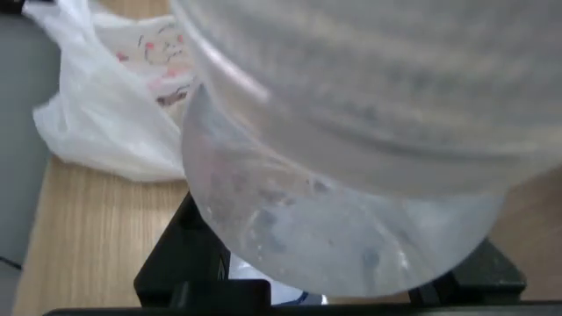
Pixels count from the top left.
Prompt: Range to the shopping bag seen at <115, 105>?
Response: 263 mm

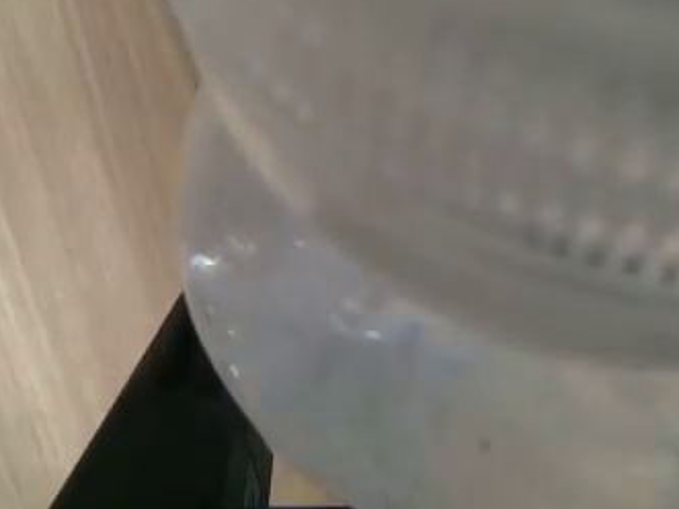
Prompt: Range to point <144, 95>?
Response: 420 mm

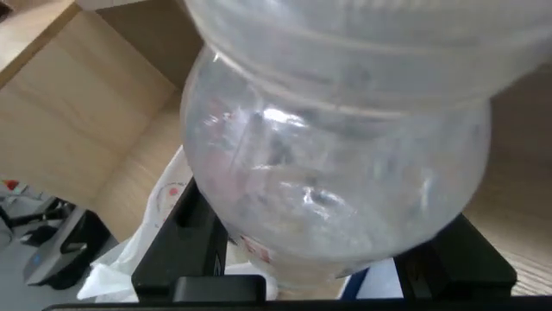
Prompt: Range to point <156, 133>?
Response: 649 mm

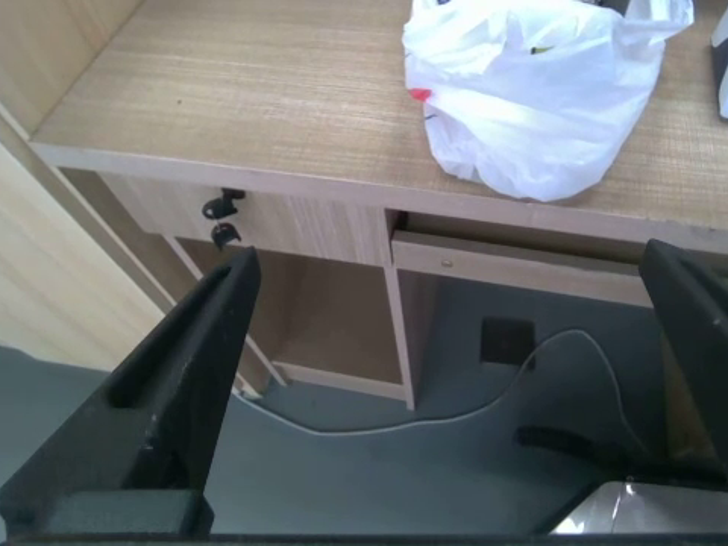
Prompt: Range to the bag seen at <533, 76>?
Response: 300 mm

